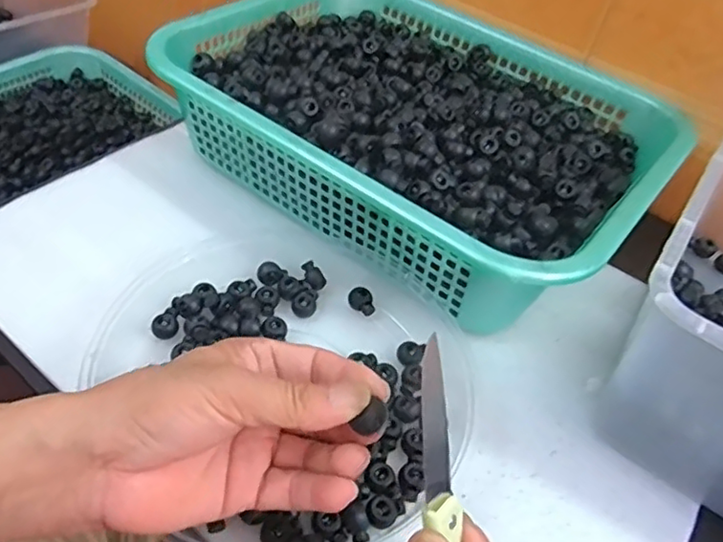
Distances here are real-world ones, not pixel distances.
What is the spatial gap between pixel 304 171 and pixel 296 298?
92 mm

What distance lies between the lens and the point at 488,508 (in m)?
0.36

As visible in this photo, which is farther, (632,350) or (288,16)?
(288,16)

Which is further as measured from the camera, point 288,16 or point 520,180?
point 288,16

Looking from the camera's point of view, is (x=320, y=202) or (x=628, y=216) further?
(x=320, y=202)

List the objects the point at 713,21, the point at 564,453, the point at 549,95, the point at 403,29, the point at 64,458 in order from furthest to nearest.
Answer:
the point at 403,29, the point at 549,95, the point at 713,21, the point at 564,453, the point at 64,458

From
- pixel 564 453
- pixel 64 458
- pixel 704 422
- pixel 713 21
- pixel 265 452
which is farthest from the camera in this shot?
pixel 713 21

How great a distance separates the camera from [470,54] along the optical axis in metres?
0.61

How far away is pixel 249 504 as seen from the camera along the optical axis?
0.939 feet

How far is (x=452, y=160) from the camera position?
47.0 centimetres

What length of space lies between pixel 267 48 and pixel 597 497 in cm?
43.8

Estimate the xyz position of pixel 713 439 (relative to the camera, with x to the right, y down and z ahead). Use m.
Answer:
(0.195, 0.094, 0.353)

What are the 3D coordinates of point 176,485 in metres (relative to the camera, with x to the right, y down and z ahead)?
(-0.079, 0.092, 0.260)

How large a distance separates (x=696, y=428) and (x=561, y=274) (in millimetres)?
113

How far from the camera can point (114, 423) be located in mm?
245

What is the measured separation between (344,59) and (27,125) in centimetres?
44.0

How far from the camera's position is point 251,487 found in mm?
288

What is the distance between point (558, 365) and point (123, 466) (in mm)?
311

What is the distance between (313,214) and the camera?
47.7 cm

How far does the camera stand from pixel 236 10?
55.4 centimetres

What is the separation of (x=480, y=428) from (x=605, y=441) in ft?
0.26

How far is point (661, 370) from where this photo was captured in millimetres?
359

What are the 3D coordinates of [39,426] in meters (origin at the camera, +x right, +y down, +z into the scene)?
(-0.134, 0.065, 0.250)
